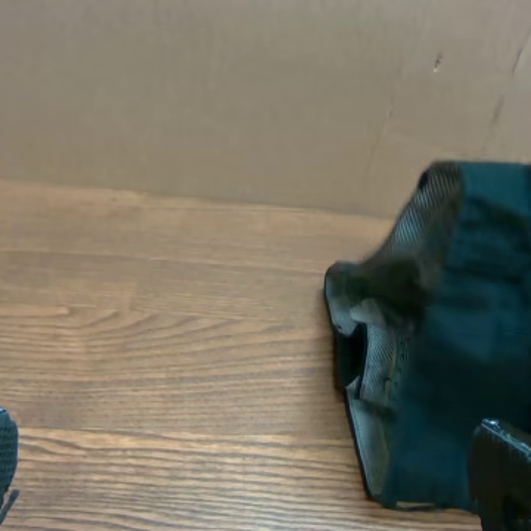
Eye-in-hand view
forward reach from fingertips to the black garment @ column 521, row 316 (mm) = 127
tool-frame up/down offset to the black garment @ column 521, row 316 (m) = 0.051 down
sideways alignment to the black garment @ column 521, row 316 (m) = 0.133 to the right
